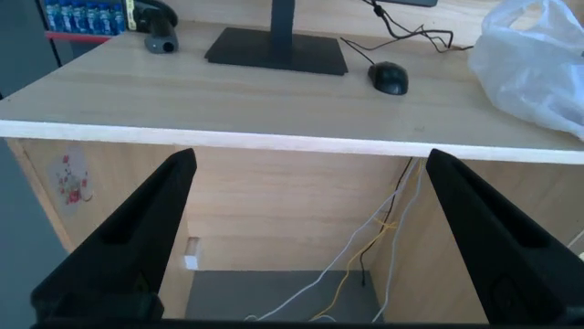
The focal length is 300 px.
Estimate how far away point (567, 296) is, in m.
0.07
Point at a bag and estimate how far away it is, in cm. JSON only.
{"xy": [526, 63], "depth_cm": 37.9}
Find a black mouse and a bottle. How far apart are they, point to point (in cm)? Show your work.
Black mouse: at (388, 74), depth ~ 43.9 cm
Bottle: at (79, 15), depth ~ 123.0 cm
Offset across the image ~ 112.4 cm
Depth offset = 123.0 - 43.9 = 79.1 cm
Total distance = sqrt(offset across the image**2 + depth offset**2) = sqrt(112.4**2 + 79.1**2) = 137.4 cm
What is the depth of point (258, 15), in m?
0.64
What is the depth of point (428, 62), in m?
0.57
